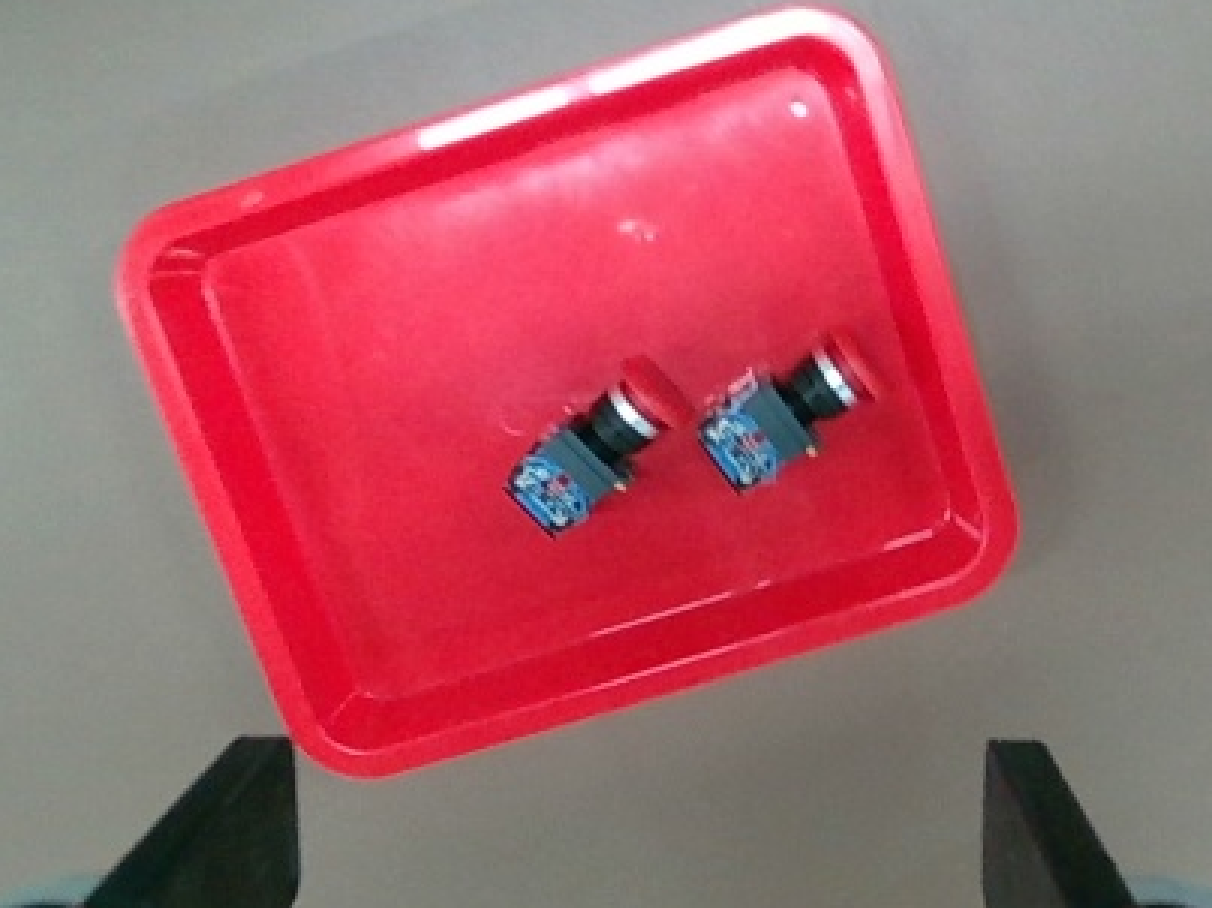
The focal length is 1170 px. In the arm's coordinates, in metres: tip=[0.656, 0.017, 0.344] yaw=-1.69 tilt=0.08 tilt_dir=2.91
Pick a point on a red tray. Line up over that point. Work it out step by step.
Red tray: at (365, 323)
Where the gripper would land: (703, 327)
Gap right in the image: about -0.148 m
Gap up in the image: about 0.005 m
Image right, in the arm's axes = (cos(yaw), sin(yaw)) = (cos(-1.69), sin(-1.69)) = (-0.119, -0.993)
Image up, in the arm's axes = (-sin(yaw), cos(yaw)) = (0.993, -0.119)
Move = gap right * image right + gap up * image up = -0.148 * (-0.119, -0.993) + 0.005 * (0.993, -0.119) = (0.023, 0.146) m
New position = tip + move = (0.656, 0.017) + (0.023, 0.146) = (0.679, 0.163) m
Distance to move = sqrt(0.023^2 + 0.146^2) = 0.148 m
Already lined up (within 0.02 m)? 0.148 >= 0.02, so no
